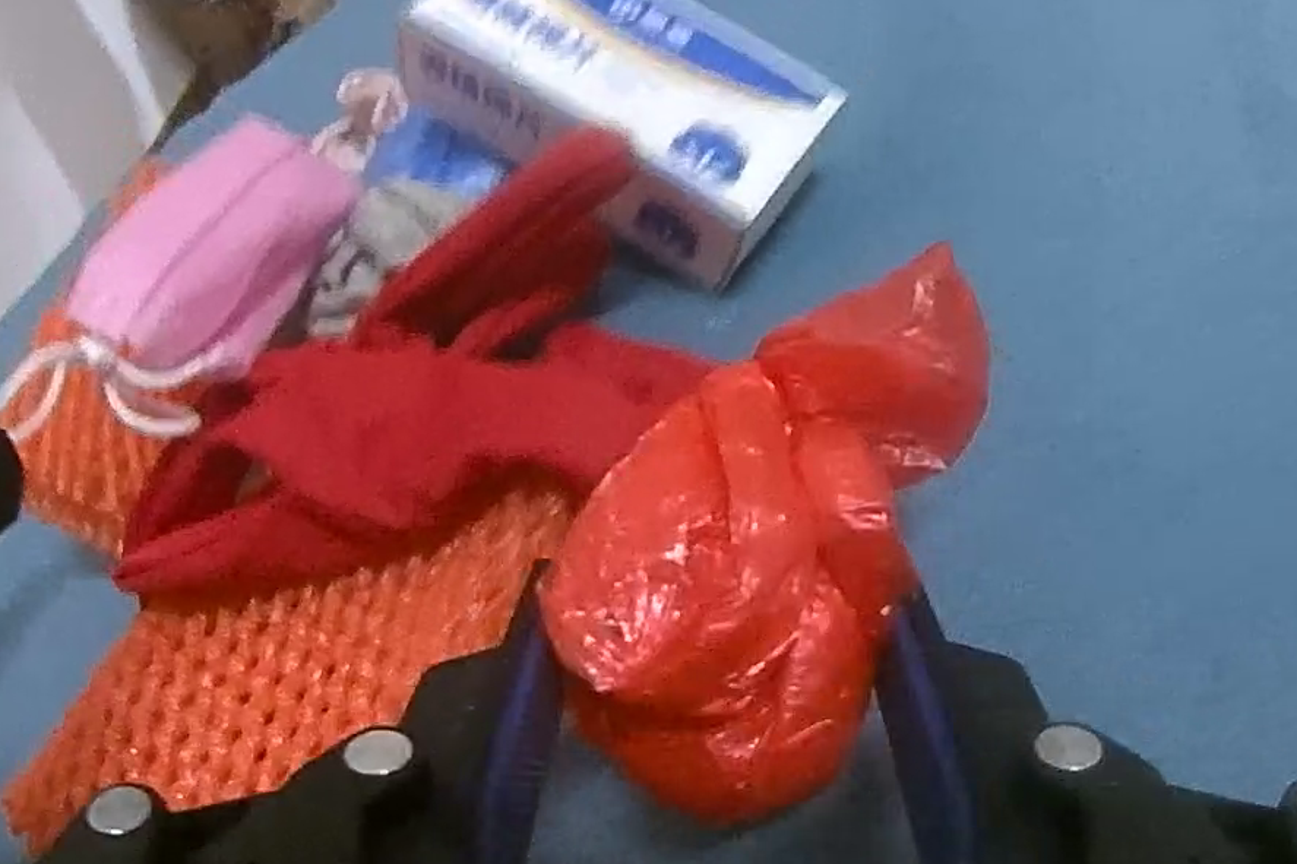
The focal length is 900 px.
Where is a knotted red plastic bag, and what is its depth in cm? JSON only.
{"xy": [734, 598], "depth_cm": 9.4}
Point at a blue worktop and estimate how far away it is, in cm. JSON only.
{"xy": [1230, 306], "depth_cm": 17.8}
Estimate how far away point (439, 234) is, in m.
0.19
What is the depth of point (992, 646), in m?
0.14
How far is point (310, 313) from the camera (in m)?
0.18
